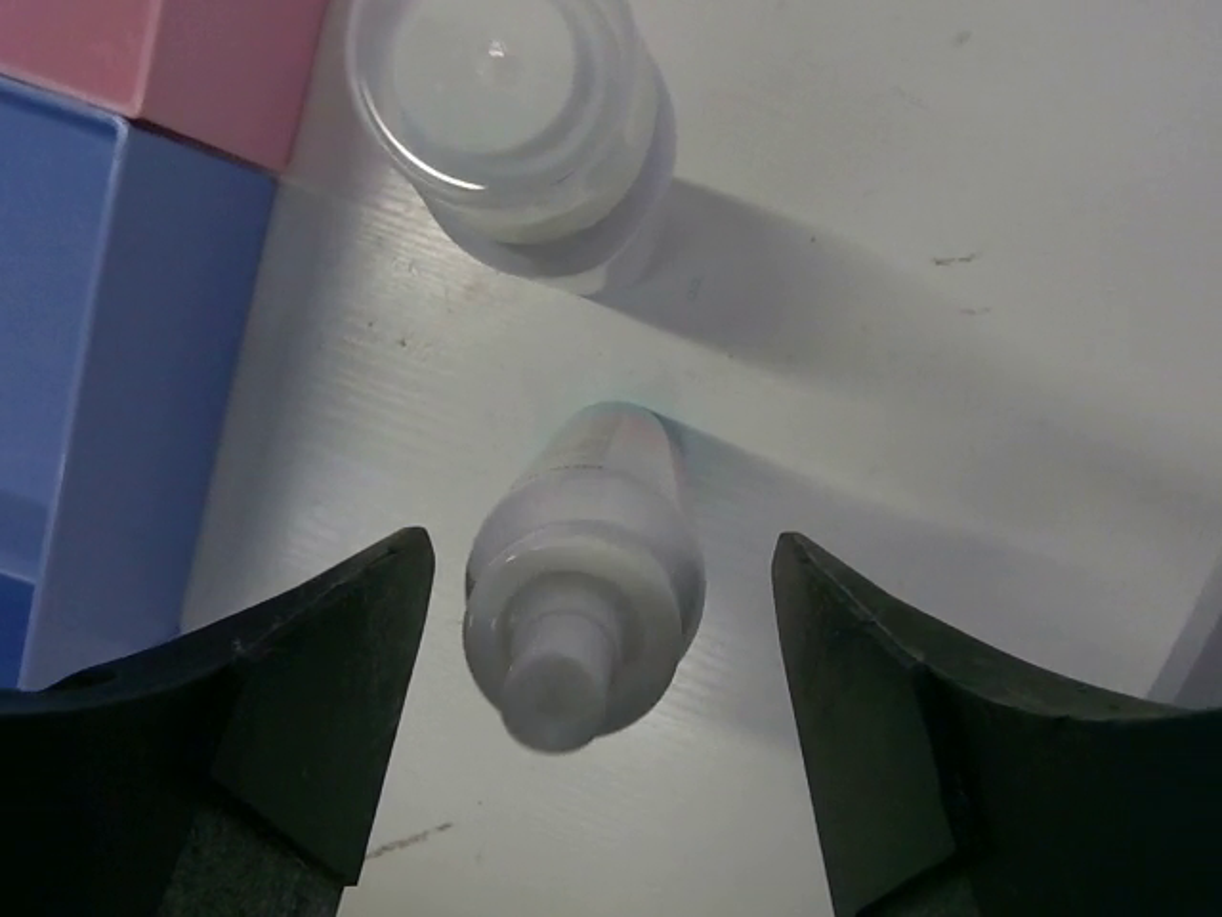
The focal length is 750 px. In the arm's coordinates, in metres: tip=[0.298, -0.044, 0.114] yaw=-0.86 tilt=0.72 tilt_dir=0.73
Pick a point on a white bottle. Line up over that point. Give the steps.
White bottle: at (583, 568)
Spot straight below the gripper: (598, 549)
Offset right in the image ≈ 0.000 m
Offset up in the image ≈ 0.004 m
Image right, in the arm's axes = (cos(yaw), sin(yaw)) = (cos(-0.86), sin(-0.86)) = (0.652, -0.758)
Image up, in the arm's axes = (-sin(yaw), cos(yaw)) = (0.758, 0.652)
Move = offset right · image right + offset up · image up = 0.000 · (0.652, -0.758) + 0.004 · (0.758, 0.652) = (0.003, 0.003) m
Goal = tip + move = (0.298, -0.044) + (0.003, 0.003) = (0.301, -0.041) m
Length of the move = √(0.003² + 0.003²) = 0.004 m
Lined up to begin with (within 0.02 m)? 0.004 < 0.02, so yes
